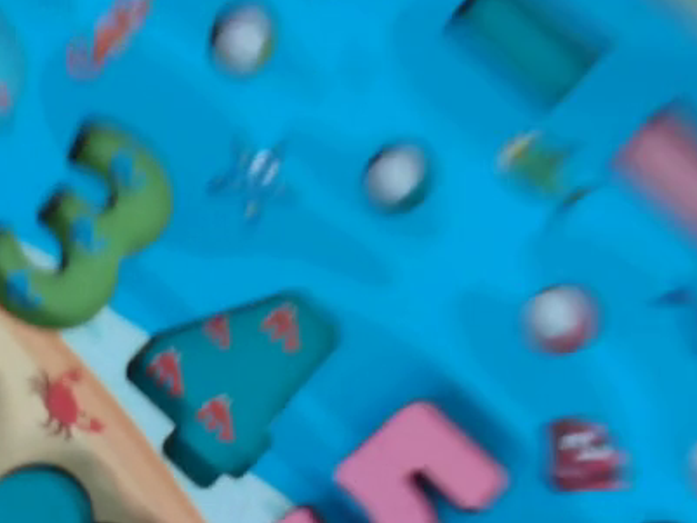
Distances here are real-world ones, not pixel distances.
Distance (the spot at <79, 409>, the spot at <551, 4>) - 0.113 meters
Distance (the spot at <635, 158>, the spot at <677, 318>) - 0.029 meters
camera-to-spot at <79, 409> distance - 0.188 meters
the spot at <635, 158> distance from viewpoint - 0.192 meters
camera depth of the spot at <551, 4> - 0.195 meters
the spot at <677, 318> camera range - 0.189 meters
the spot at <569, 414> camera depth - 0.187 meters
the spot at <178, 350> camera depth - 0.193 meters
